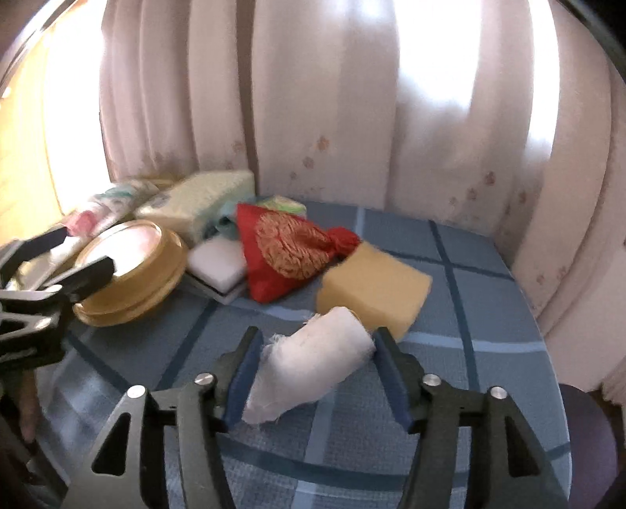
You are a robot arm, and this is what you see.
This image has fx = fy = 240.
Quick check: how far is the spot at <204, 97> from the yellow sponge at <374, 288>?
Approx. 34.3 cm.
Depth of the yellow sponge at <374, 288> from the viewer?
Approx. 14.8 cm.
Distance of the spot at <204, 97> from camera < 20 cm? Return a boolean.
False
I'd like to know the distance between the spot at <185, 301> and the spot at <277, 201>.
Approx. 15.6 cm.
